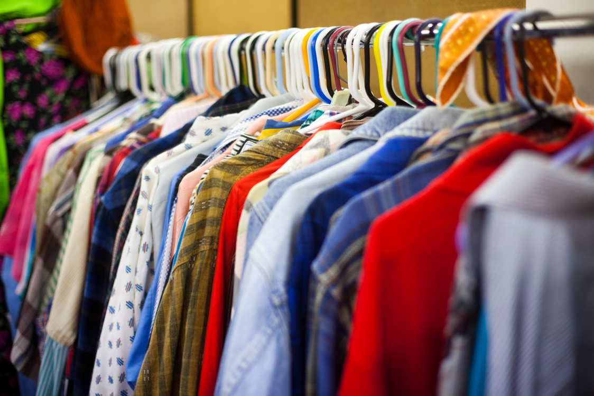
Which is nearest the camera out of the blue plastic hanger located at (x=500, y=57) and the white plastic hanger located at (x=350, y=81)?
blue plastic hanger
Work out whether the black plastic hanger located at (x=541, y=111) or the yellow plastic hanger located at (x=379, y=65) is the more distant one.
yellow plastic hanger
